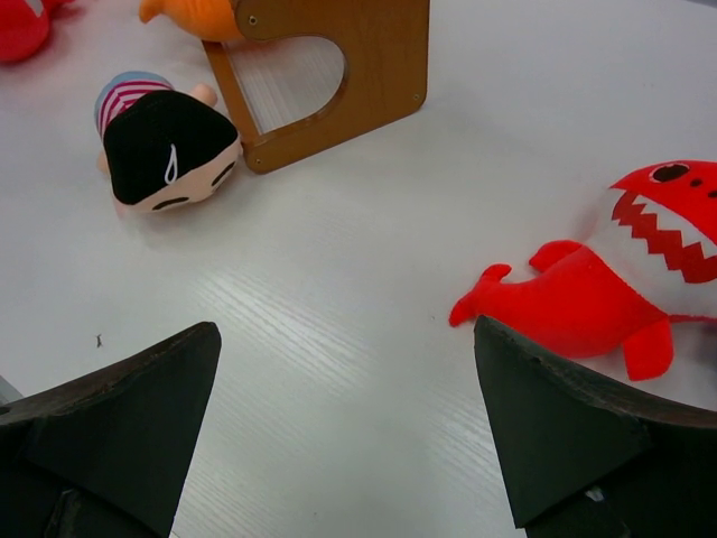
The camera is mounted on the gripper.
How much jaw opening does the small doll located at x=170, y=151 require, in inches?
Roughly 4.4 in.
